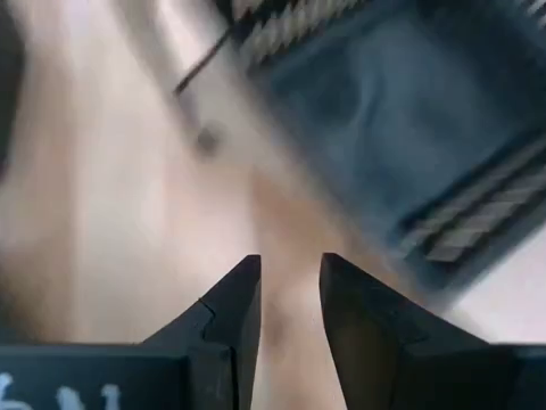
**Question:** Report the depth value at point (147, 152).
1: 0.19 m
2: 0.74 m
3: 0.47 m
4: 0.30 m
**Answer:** 1

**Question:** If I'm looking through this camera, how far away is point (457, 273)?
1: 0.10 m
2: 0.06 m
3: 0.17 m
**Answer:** 3

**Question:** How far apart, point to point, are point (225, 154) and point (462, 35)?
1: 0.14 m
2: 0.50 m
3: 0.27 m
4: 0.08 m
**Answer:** 1

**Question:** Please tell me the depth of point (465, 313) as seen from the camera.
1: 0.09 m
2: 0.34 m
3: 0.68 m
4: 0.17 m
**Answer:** 4

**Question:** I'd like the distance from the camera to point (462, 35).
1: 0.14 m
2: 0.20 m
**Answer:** 2

